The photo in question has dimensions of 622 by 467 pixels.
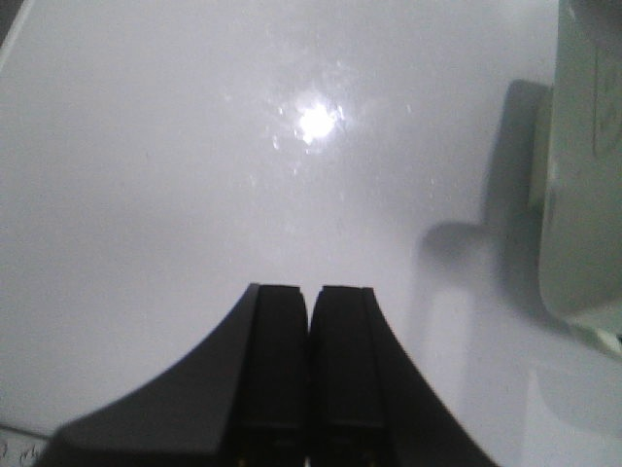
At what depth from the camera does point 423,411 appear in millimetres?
73

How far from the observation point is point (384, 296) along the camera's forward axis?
0.333m

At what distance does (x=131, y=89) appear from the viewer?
0.365 meters

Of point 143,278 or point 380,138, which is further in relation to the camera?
point 380,138

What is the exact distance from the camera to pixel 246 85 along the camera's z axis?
0.375 m

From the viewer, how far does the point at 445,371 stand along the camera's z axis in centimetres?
32.0

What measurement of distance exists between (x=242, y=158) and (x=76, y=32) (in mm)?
168

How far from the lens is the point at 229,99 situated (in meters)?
0.370

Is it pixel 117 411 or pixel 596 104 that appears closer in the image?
pixel 117 411

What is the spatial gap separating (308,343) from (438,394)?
257mm

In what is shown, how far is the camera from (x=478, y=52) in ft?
1.315

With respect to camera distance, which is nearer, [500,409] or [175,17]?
[500,409]

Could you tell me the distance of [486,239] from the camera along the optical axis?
1.152ft

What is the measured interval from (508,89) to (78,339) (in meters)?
0.369

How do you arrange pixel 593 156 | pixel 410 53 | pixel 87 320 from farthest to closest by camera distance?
pixel 410 53, pixel 87 320, pixel 593 156

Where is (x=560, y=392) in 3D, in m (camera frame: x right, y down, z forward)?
(0.166, 0.121, 0.321)

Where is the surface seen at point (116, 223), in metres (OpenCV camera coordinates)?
(-0.136, 0.008, 0.332)

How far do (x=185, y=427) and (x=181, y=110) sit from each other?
1.074ft

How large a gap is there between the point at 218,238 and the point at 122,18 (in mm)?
199

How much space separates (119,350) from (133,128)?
0.519 feet

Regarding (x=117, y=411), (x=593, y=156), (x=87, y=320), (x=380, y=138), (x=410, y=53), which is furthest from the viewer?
(x=410, y=53)

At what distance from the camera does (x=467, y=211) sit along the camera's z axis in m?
0.357

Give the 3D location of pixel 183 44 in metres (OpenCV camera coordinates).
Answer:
(-0.102, -0.133, 0.381)
